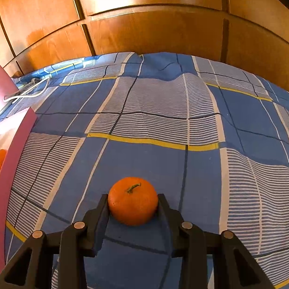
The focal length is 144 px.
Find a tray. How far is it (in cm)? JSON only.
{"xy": [12, 174], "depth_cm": 15.8}
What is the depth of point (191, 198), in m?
0.118
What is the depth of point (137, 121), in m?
0.185
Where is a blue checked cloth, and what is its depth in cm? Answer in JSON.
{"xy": [159, 113], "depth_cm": 18.7}
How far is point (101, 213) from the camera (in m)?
0.094
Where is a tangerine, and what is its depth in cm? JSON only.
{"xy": [133, 201], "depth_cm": 10.0}
